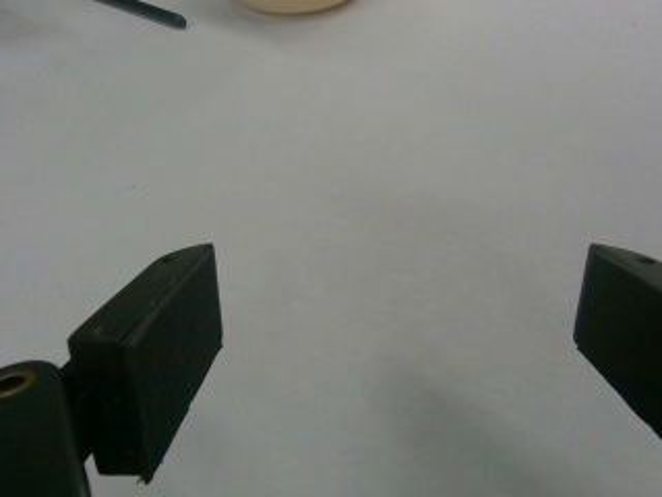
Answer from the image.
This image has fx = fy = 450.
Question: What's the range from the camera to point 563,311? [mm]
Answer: That's 154 mm.

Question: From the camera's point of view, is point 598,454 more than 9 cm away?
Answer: yes

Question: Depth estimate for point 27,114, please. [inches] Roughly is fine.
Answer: Depth: 10 in.

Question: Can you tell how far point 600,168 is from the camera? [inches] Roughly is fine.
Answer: Depth: 8 in.

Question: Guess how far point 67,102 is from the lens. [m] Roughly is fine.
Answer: 0.25 m, roughly.

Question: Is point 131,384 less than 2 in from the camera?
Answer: no

